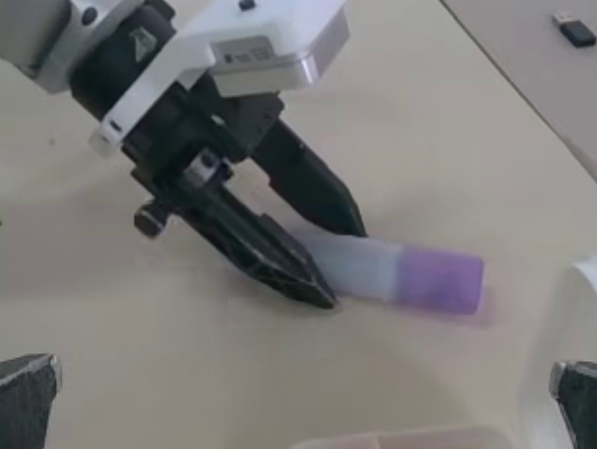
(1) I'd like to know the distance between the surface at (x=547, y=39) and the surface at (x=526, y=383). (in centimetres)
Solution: 27.3 cm
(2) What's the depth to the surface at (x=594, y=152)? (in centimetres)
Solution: 41.6 cm
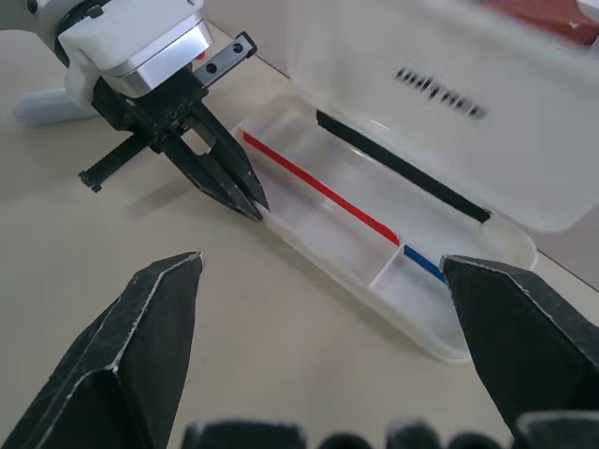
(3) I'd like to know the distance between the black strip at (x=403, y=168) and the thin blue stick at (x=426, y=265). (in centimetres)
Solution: 6.9 cm
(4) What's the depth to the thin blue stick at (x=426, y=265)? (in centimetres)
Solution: 22.1 cm
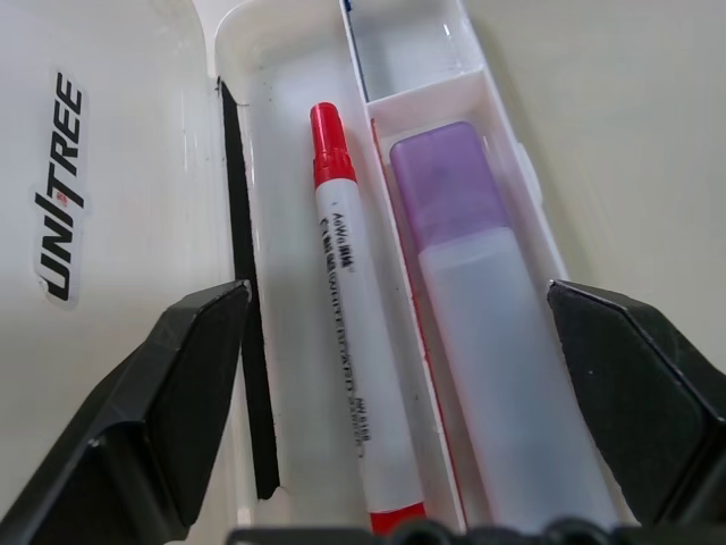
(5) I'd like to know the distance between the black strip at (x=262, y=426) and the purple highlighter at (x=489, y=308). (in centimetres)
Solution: 7.2 cm
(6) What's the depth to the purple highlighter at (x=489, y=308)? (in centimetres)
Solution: 11.8 cm
